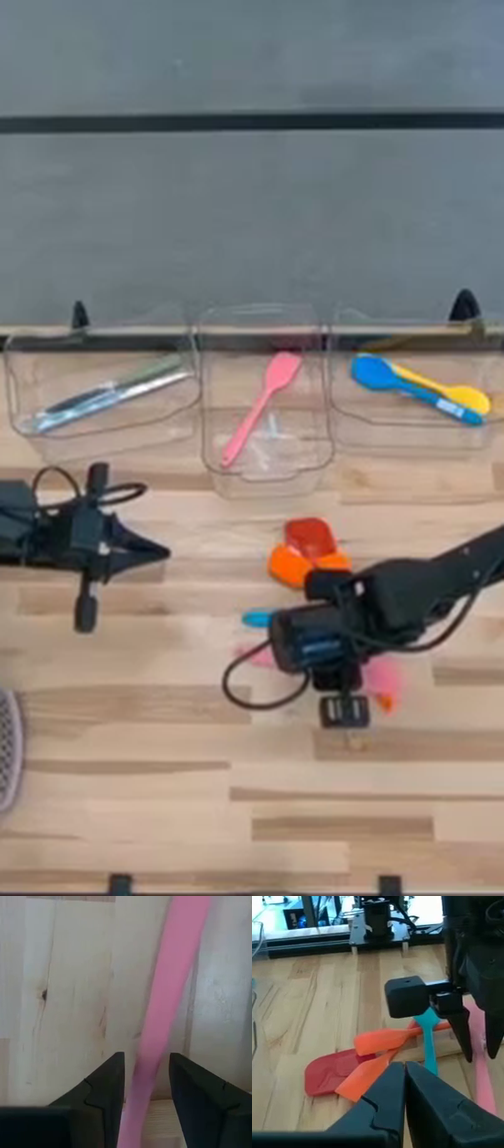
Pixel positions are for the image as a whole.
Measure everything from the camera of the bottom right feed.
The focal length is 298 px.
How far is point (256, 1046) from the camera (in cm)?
40.1
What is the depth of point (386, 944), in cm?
61.8
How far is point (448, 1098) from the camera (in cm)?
7.4
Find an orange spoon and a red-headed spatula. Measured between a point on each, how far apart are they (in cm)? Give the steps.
Orange spoon: pixel (380, 1043), depth ≈ 35.3 cm
Red-headed spatula: pixel (328, 1074), depth ≈ 33.5 cm
Offset in the image plane ≈ 6.8 cm
Depth offset = 35.3 - 33.5 = 1.8 cm
Total distance = √(offset in the image plane² + depth offset²) = √(6.8² + 1.8²) = 7.0 cm
